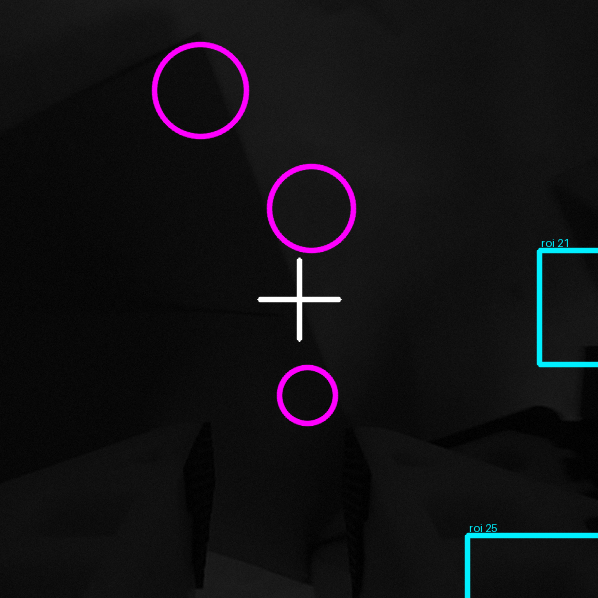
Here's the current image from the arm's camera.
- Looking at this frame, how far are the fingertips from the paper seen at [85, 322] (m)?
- 0.038 m
